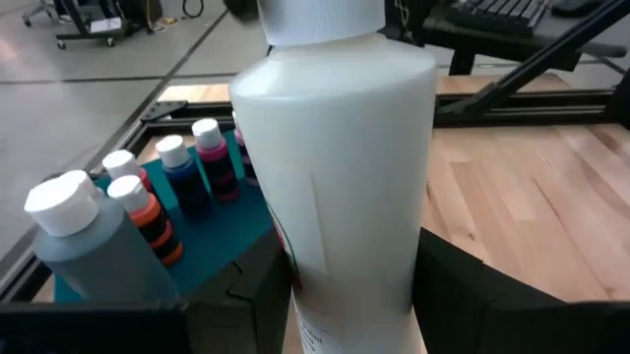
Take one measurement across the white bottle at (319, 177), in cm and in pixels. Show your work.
Real span ≈ 3.9 cm
Edge pixels: (258, 177), (424, 177)
Span in the image = 424 − 258 = 166 px
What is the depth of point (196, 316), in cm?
3.8
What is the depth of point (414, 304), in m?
0.091
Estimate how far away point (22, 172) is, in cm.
182.6
